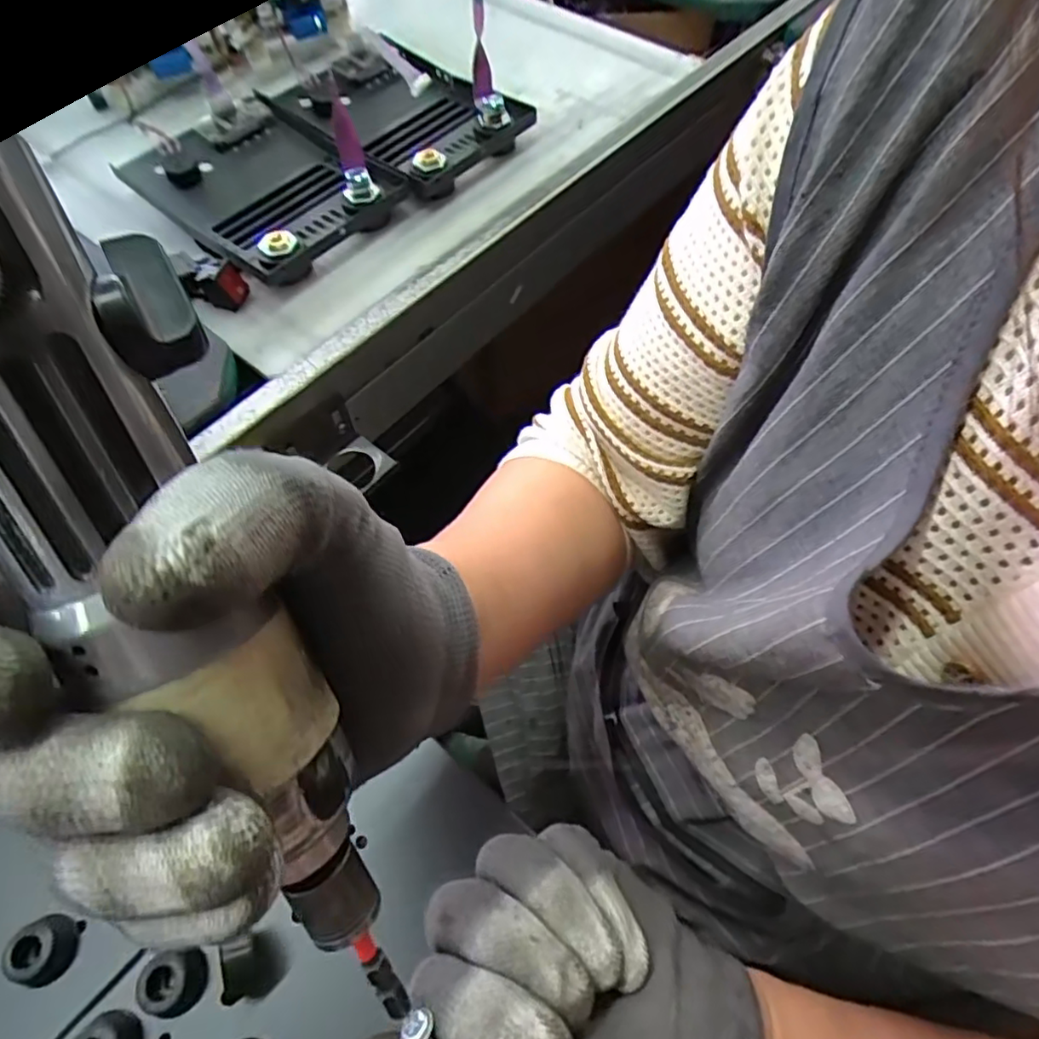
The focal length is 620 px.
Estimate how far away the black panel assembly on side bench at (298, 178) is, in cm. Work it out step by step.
Opposite edges: (113, 168), (534, 109)
Physical size ≈ 37.7 cm
Apparent size = sqrt((534 - 113)^2 + (168 - 109)^2) = 425 px
Distance from the camera = focal length * physical size / apparent size = 620 * 37.7 / 425 = 55.0 cm
